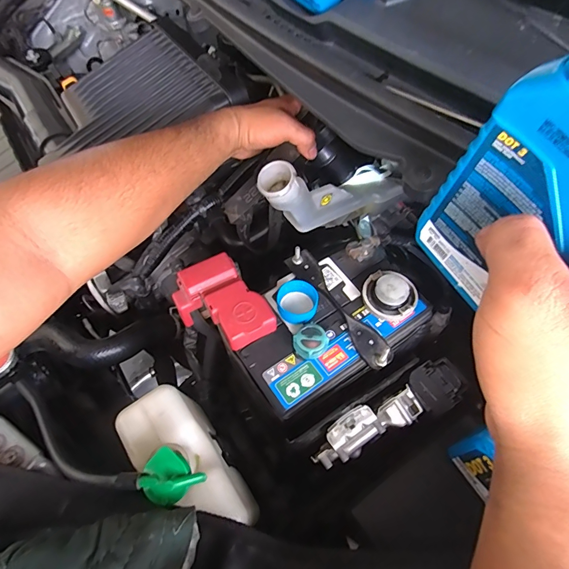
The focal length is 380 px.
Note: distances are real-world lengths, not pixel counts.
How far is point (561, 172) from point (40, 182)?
1.002ft

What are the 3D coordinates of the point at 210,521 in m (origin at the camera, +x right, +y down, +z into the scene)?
(-0.062, 0.199, 0.321)

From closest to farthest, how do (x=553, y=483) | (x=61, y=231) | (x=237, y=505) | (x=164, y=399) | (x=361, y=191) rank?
(x=553, y=483), (x=61, y=231), (x=237, y=505), (x=164, y=399), (x=361, y=191)

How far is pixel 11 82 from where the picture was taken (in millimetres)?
584

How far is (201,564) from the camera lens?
11.86 inches

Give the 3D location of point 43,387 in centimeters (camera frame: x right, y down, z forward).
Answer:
(-33.2, 14.1, 52.3)

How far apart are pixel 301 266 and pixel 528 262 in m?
0.288

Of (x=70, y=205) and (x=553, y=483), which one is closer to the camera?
(x=553, y=483)

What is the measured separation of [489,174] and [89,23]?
1.111 meters

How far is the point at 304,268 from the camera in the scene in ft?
1.371

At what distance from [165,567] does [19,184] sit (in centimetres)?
28.7

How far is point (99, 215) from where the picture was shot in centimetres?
29.1

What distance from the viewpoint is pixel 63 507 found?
33.3cm

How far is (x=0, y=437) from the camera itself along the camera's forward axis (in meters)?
0.374

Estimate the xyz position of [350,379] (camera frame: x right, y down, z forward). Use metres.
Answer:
(0.065, 0.093, 0.375)

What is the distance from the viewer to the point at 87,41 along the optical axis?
91.9 cm

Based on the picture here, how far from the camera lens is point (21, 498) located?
332mm

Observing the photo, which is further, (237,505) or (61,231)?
(237,505)

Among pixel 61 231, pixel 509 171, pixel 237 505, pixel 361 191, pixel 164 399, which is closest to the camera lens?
pixel 509 171

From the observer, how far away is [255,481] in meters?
0.480

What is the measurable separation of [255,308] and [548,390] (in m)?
0.250

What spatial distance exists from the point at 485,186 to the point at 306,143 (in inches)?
10.76
